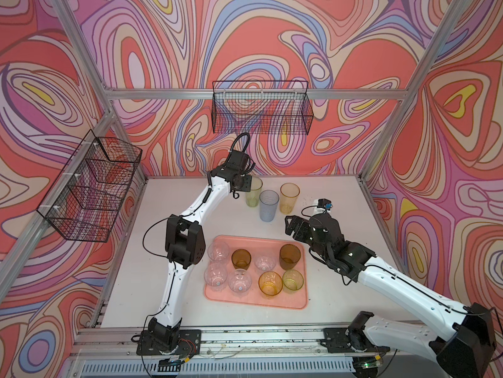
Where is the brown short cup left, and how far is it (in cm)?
(241, 257), 87.2 cm
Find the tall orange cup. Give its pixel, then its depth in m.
(289, 192), 0.989 m
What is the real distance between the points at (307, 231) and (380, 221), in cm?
63.9
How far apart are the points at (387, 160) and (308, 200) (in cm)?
40.0
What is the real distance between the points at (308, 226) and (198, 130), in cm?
67.7
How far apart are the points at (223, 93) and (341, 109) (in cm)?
51.5
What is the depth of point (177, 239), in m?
0.616
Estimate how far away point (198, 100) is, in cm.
96.0
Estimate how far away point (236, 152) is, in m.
0.773
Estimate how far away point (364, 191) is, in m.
1.217
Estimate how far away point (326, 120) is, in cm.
103.7
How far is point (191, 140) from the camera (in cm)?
110.3
